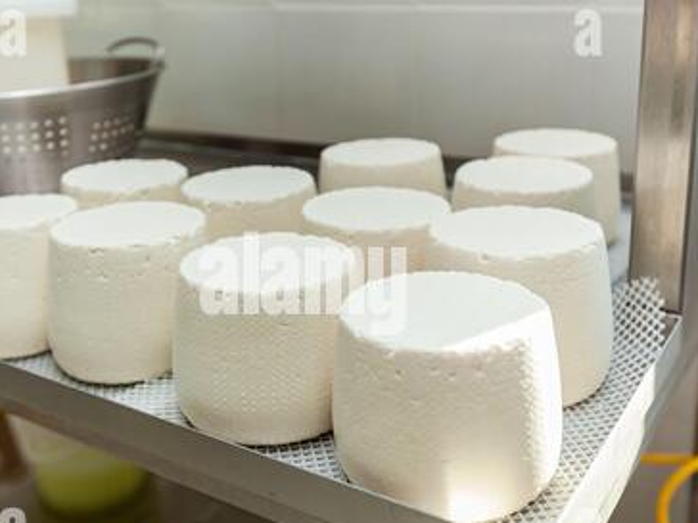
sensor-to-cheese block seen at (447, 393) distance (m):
0.821
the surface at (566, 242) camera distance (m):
0.942
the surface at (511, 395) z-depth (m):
0.829
